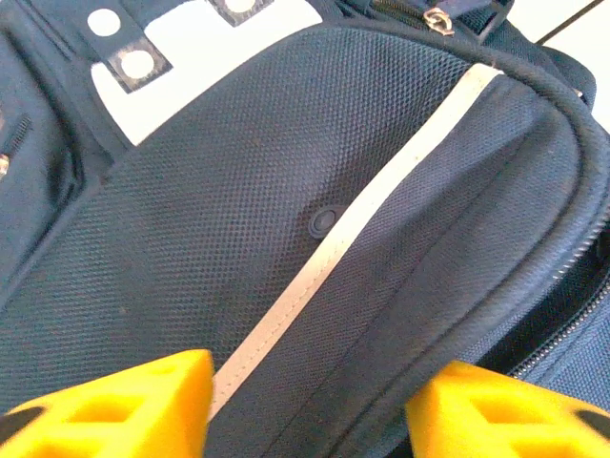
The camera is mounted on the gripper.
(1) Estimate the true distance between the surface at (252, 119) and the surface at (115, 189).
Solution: 6.3 centimetres
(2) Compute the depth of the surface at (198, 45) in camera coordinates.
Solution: 17.6 centimetres
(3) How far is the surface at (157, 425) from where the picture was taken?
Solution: 6.2 centimetres
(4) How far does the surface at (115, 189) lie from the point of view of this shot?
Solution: 15.2 centimetres
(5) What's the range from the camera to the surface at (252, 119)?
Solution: 14.4 centimetres
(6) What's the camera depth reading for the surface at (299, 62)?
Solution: 14.4 centimetres
